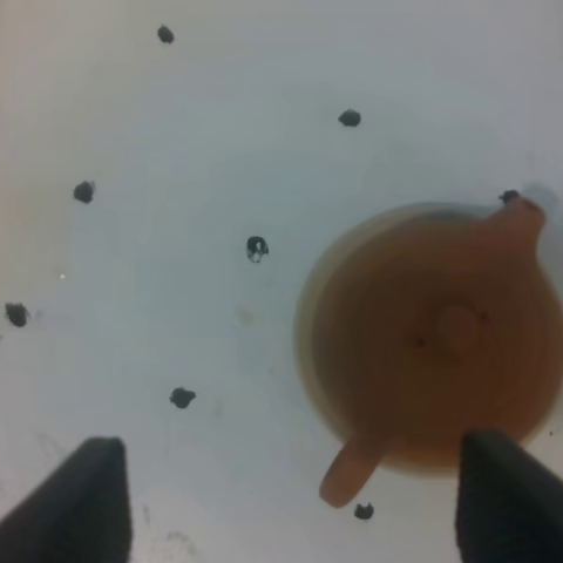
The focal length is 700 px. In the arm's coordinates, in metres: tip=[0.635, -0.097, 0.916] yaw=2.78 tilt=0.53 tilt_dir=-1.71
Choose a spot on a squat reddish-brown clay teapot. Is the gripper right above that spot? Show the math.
Squat reddish-brown clay teapot: at (439, 340)
Spot straight below the gripper: (326, 412)
Gap right in the image ≈ 0.039 m
Gap up in the image ≈ 0.027 m
Image right, in the arm's axes = (cos(yaw), sin(yaw)) = (cos(2.78), sin(2.78)) = (-0.935, 0.354)
Image up, in the arm's axes = (-sin(yaw), cos(yaw)) = (-0.354, -0.935)
Move = gap right * image right + gap up * image up = 0.039 * (-0.935, 0.354) + 0.027 * (-0.354, -0.935) = (-0.046, -0.011) m
Target = tip + move = (0.635, -0.097) + (-0.046, -0.011) = (0.589, -0.108) m
Distance to move = sqrt((-0.046)^2 + (-0.011)^2) = 0.047 m
Lined up (within 0.02 m)? 0.047 >= 0.02, so no
